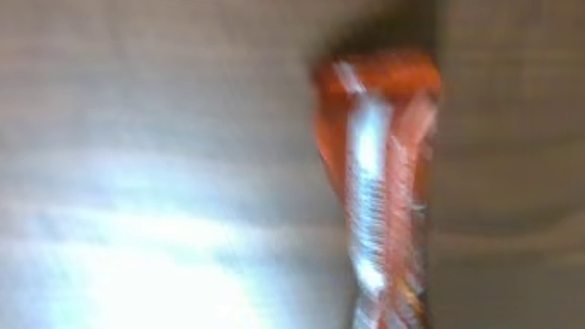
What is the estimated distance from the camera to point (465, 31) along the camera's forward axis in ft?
0.657

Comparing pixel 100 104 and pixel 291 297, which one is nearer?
pixel 100 104

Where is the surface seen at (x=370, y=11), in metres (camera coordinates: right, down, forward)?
(0.027, -0.053, 0.195)

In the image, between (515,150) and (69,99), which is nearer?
(69,99)

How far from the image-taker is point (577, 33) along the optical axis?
0.204 meters

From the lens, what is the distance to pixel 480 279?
0.234m

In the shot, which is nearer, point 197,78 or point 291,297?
point 197,78

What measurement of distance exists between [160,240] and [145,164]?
1.20 inches

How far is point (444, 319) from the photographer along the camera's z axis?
0.238 meters

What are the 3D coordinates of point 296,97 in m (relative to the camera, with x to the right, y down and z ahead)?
(0.002, -0.024, 0.202)

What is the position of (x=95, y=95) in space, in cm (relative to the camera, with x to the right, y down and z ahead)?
(-6.7, -2.3, 19.6)

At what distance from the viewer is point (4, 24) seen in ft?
0.611

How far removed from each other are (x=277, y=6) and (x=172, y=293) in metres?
0.117

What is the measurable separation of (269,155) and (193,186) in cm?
3.0

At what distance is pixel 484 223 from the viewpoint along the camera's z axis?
225mm

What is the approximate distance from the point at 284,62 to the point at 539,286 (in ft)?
0.487

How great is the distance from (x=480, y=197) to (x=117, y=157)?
0.140 meters

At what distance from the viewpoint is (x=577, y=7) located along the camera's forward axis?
20.1cm

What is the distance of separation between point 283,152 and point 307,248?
0.135 feet

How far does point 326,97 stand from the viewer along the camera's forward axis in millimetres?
203

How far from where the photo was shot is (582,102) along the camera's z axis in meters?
0.213
